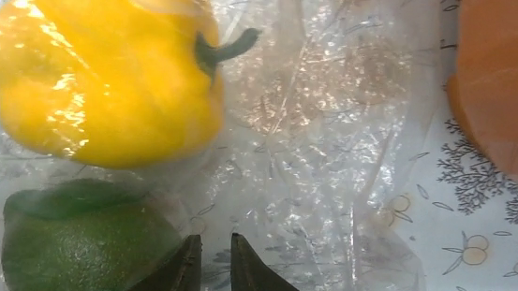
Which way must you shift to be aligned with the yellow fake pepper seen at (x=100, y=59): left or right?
Should be left.
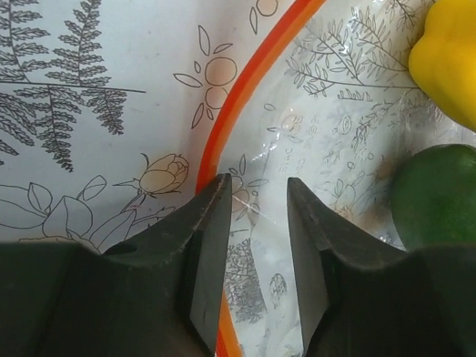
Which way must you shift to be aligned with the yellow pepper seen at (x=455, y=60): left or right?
Should be right.
